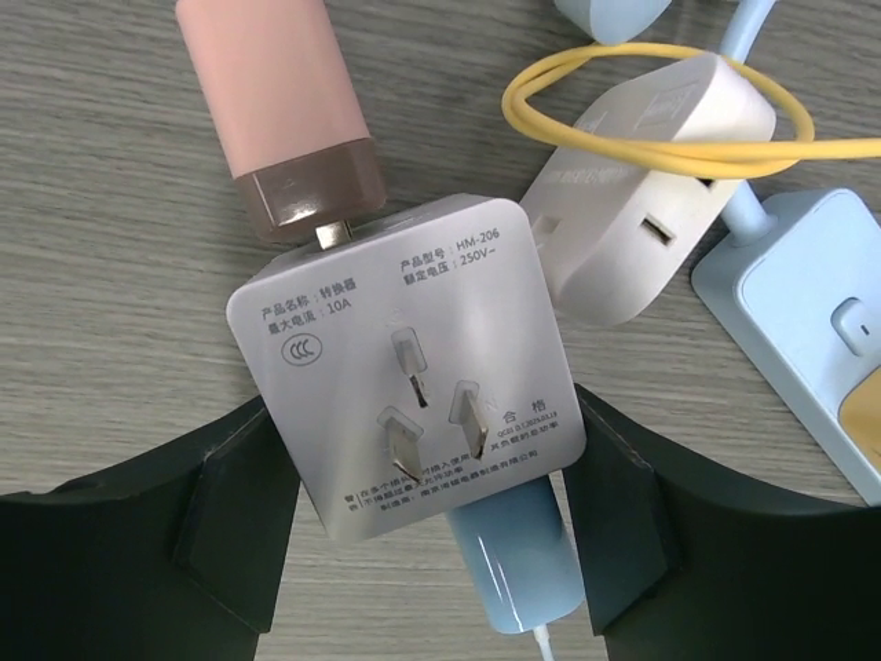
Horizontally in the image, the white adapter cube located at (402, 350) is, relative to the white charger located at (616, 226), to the left.
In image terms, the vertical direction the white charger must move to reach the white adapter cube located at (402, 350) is down.
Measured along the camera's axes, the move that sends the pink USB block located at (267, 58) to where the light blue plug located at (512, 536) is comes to 1.9 inches right, 3.8 inches down and 0.8 inches forward.
